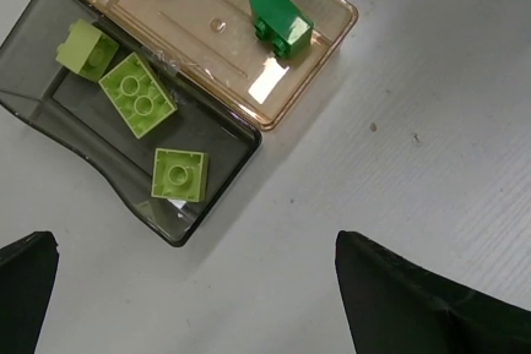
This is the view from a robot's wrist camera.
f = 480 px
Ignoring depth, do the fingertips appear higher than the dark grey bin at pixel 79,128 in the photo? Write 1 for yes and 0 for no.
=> 0.
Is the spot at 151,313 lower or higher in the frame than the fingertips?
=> In the frame, the spot at 151,313 appears lower than the fingertips.
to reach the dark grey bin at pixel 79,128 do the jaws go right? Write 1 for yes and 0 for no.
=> 0
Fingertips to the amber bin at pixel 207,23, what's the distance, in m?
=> The gap is 0.217 m.
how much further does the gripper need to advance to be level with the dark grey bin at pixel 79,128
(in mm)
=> 168 mm more.
